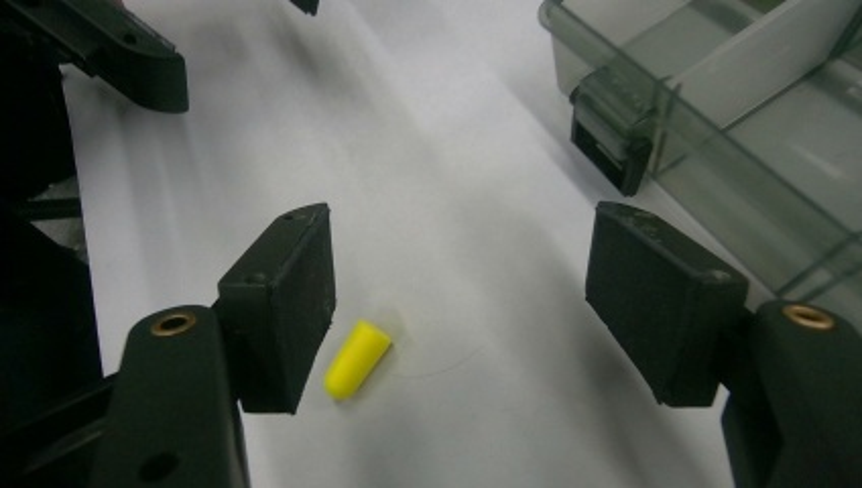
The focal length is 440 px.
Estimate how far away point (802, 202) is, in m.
0.081
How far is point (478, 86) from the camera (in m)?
0.170
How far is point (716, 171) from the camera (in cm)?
9.7
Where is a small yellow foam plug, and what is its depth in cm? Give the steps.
Location: (366, 344)
Endpoints: (331, 396), (376, 328)
Size in pixels = sqrt((376 - 331)^2 + (396 - 328)^2) = 82 px
Actual size ≈ 2.4 cm
Depth = focal length * actual size / size in pixels = 440 * 2.4 / 82 = 12.9 cm
